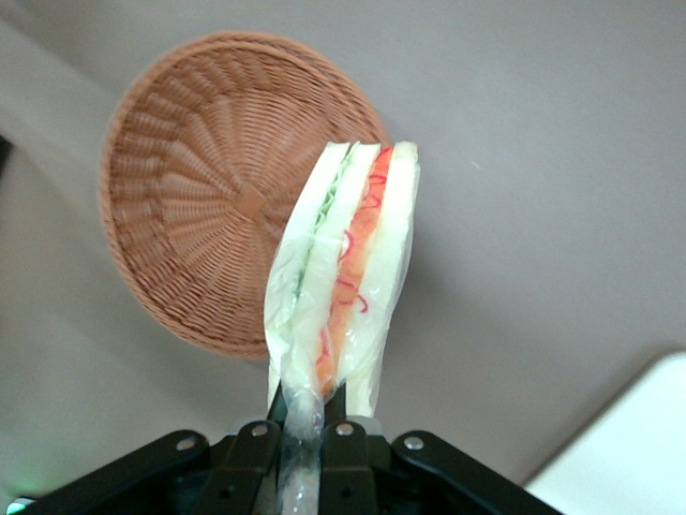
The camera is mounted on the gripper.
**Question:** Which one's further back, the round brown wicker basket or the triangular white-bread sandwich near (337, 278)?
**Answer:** round brown wicker basket

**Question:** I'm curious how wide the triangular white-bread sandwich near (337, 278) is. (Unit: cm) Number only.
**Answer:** 5.1

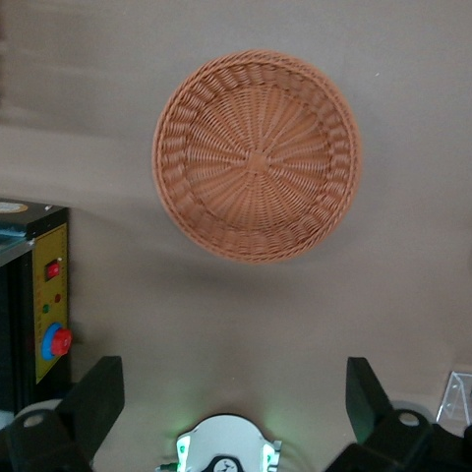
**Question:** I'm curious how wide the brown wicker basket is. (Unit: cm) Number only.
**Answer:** 29.1

